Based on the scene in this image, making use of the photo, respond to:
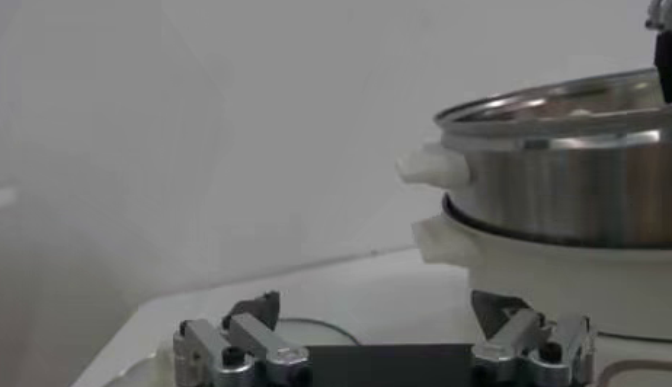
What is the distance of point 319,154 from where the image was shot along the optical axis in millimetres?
701

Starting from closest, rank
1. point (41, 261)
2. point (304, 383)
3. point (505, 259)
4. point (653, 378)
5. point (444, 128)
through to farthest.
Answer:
point (304, 383)
point (653, 378)
point (505, 259)
point (444, 128)
point (41, 261)

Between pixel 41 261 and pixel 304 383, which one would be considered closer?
pixel 304 383

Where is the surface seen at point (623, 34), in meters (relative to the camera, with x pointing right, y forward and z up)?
(0.413, 0.665, 0.229)

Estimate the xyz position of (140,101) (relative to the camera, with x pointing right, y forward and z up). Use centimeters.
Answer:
(-27.3, 67.5, 12.9)

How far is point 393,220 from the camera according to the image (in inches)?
28.69

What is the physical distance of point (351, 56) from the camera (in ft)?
2.19

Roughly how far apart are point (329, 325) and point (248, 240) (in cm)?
24.1

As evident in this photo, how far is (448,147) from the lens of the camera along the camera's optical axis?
0.35m

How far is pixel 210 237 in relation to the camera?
2.387ft

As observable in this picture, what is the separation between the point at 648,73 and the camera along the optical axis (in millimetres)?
443

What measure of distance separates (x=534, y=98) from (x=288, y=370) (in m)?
0.41

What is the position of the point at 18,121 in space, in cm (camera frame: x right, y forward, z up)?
(-44.3, 67.5, 10.0)

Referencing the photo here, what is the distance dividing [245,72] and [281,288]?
0.31m

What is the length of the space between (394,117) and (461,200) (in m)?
0.37

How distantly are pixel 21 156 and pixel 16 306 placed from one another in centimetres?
23.5

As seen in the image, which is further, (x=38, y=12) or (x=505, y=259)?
(x=38, y=12)

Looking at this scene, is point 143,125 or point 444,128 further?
point 143,125

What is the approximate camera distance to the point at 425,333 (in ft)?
1.62

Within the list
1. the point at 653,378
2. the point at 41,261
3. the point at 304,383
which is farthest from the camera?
the point at 41,261

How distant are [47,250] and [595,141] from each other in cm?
75.0

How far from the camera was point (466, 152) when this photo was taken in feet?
1.04

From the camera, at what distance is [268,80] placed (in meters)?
0.67
